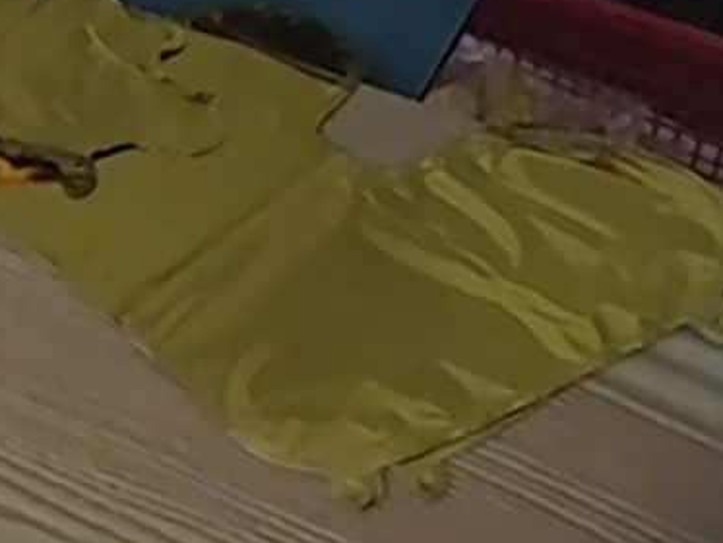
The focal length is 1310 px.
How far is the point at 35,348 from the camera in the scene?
0.499 metres

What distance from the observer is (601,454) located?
0.480 meters

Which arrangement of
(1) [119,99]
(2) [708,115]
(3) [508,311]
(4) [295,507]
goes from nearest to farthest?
1. (4) [295,507]
2. (3) [508,311]
3. (1) [119,99]
4. (2) [708,115]

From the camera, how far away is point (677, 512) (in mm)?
466

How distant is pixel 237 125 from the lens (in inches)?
22.60

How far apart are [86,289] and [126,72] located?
0.401 ft

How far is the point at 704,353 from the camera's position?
51.0 cm

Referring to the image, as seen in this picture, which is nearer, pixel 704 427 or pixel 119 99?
pixel 704 427

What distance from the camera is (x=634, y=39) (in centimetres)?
106.6

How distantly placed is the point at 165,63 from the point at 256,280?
0.135 meters

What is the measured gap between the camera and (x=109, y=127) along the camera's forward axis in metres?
0.570

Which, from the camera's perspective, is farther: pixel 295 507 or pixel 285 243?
pixel 285 243

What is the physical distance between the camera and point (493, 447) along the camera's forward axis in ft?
1.574

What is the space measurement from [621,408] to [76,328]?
206 millimetres

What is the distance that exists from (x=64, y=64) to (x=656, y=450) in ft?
0.981

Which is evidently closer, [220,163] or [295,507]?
[295,507]

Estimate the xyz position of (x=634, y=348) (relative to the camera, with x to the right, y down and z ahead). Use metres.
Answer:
(0.102, 0.028, 0.509)

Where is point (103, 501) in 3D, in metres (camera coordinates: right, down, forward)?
(-0.091, 0.081, 0.460)

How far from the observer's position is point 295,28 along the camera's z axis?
2.122 feet

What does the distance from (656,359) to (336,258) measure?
4.98 inches

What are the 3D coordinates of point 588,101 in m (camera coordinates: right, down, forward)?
(0.191, -0.145, 1.133)

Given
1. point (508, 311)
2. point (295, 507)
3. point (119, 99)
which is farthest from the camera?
point (119, 99)

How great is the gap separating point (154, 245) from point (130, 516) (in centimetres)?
12.1
